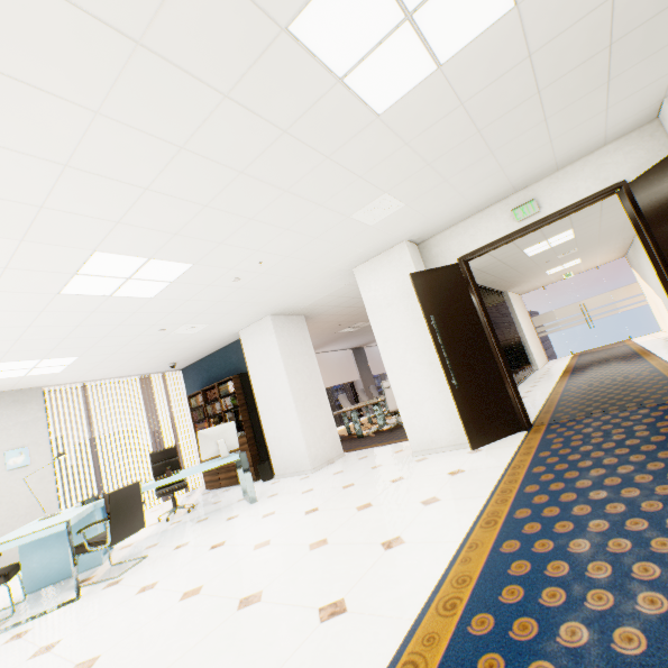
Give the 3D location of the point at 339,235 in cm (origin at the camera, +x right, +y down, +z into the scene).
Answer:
(7, -122, 440)

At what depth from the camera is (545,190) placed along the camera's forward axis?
4.49 meters

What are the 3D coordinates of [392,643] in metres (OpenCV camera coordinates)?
(0.27, 1.42, 1.68)

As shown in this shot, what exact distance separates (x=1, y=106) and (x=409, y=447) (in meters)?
5.98

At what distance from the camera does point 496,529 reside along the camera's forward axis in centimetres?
239

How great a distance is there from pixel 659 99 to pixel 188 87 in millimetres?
4455

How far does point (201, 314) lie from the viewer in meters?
5.79

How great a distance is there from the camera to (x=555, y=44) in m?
2.43

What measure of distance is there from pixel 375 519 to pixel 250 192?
310cm

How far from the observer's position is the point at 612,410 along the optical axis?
4.37m

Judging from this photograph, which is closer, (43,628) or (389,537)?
(389,537)

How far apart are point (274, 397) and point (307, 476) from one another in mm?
1558

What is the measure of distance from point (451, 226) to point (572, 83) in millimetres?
2383

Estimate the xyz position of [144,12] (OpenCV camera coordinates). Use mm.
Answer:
(-850, -1442, 1589)

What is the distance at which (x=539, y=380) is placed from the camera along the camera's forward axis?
958 centimetres

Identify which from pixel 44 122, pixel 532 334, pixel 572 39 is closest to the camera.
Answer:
pixel 44 122

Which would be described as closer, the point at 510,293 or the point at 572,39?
the point at 572,39

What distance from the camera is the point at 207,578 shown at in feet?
10.3

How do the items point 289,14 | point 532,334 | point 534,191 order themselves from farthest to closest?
point 532,334
point 534,191
point 289,14

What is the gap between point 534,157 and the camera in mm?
3923

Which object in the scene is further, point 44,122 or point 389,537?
point 389,537

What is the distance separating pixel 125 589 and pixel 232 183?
12.7 ft

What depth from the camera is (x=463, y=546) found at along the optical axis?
2315 millimetres
